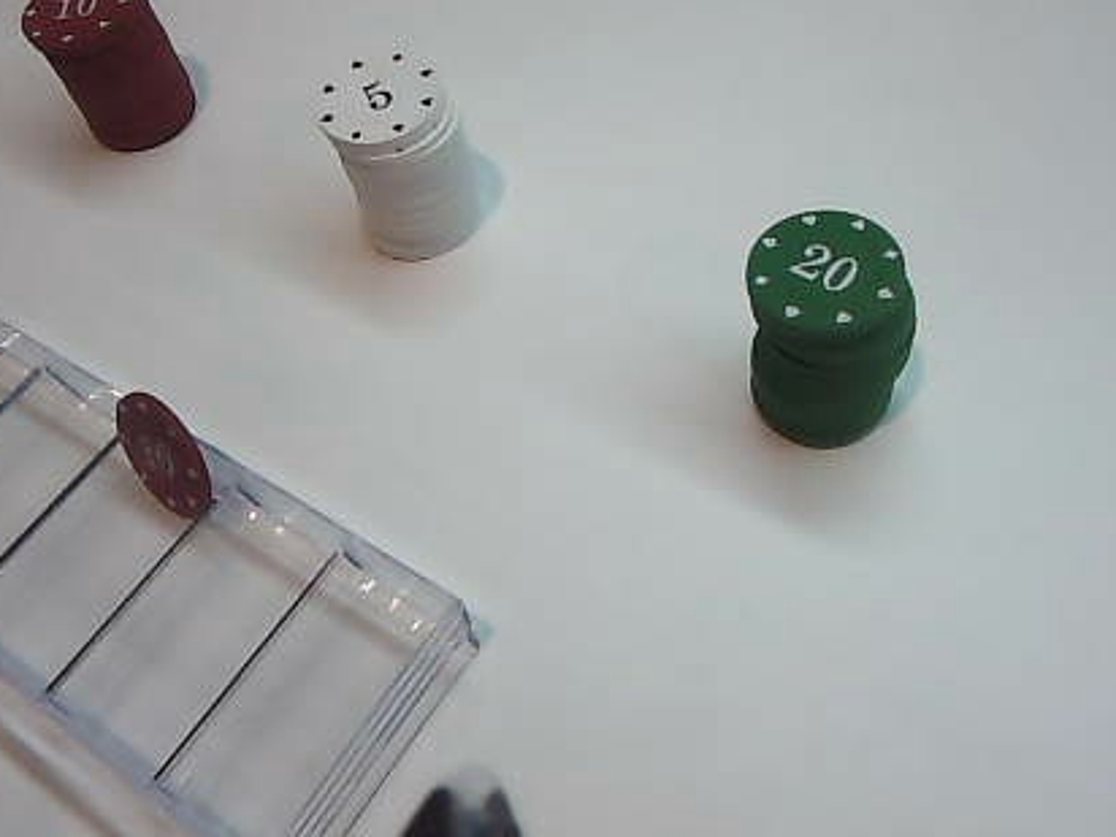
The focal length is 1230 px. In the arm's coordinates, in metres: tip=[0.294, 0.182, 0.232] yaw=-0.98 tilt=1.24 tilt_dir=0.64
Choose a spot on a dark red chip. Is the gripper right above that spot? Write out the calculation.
Dark red chip: pixel (163, 453)
Going straight down, the gripper lands: below the picture
Gap right in the picture ≈ -0.132 m
Gap up in the picture ≈ 0.148 m
Picture right, in the arm's axes = (cos(yaw), sin(yaw)) = (cos(-0.98), sin(-0.98)) = (0.557, -0.830)
Picture up, in the arm's axes = (-sin(yaw), cos(yaw)) = (0.830, 0.557)
Move = gap right × picture right + gap up × picture up = -0.132 × (0.557, -0.830) + 0.148 × (0.830, 0.557) = (0.049, 0.192) m
Target = tip + move = (0.294, 0.182) + (0.049, 0.192) = (0.343, 0.374) m
Length of the move = √(0.049² + 0.192²) = 0.198 m
Lined up (within 0.02 m)? 0.198 ≥ 0.02, so no
